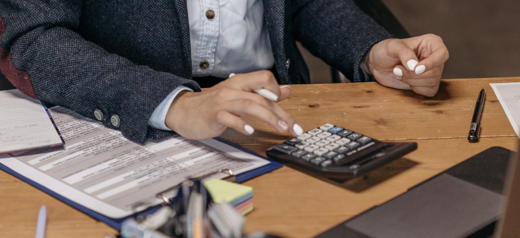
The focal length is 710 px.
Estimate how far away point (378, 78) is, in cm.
107.6
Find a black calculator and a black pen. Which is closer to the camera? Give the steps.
Black calculator: pixel (337, 152), depth ~ 77.4 cm
Black pen: pixel (477, 117), depth ~ 90.2 cm
Comparison: 77.4 < 90.2
Closer: black calculator
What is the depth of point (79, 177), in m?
0.764
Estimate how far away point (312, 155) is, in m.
0.780
